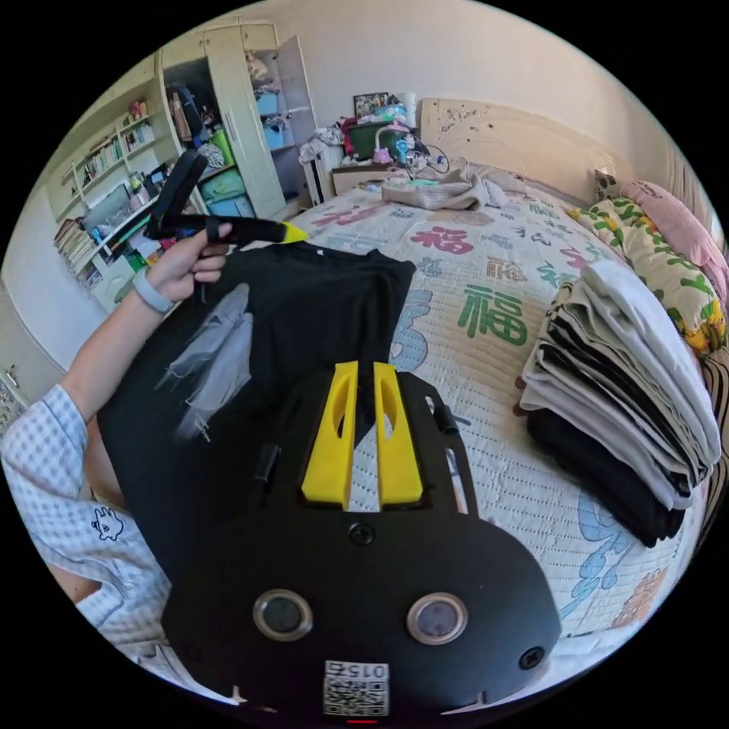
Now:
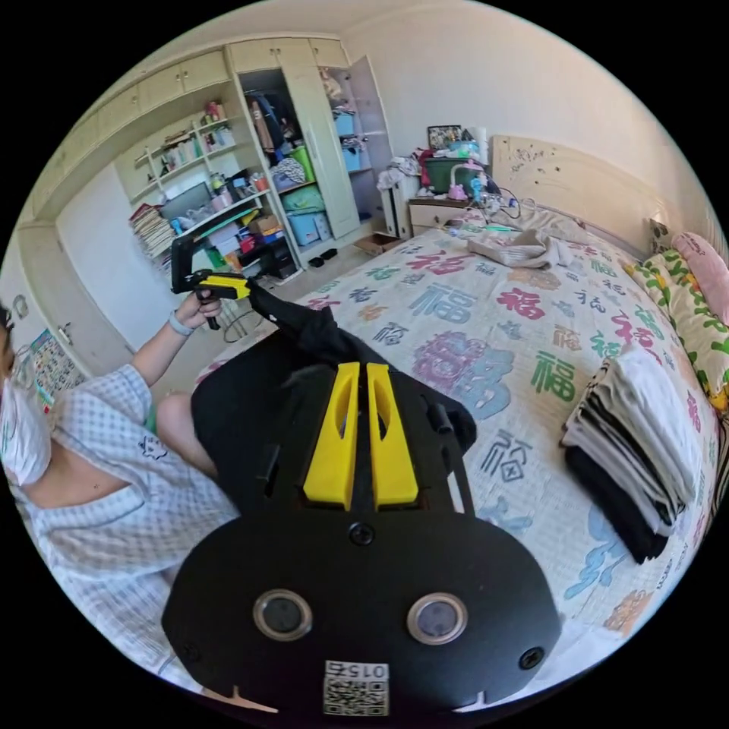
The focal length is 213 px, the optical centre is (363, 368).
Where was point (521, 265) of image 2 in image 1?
[444, 206]
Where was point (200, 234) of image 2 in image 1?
[119, 239]
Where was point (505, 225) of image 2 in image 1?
[431, 179]
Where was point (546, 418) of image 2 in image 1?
[488, 374]
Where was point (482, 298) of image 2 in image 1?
[393, 239]
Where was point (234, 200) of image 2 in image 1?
[151, 197]
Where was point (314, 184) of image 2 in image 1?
[234, 167]
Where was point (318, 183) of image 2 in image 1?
[238, 165]
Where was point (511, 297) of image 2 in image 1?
[430, 235]
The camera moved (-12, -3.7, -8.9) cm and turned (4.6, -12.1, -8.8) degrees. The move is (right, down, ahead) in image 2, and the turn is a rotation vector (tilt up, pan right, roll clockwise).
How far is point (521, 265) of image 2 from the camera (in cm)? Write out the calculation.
Same point in image 1: (444, 206)
Lens distortion: too large to triangulate
Estimated depth ≈ 52.9 cm
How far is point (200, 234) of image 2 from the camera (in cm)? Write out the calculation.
Same point in image 1: (119, 239)
Lens distortion: too large to triangulate
Estimated depth ≈ 127.5 cm
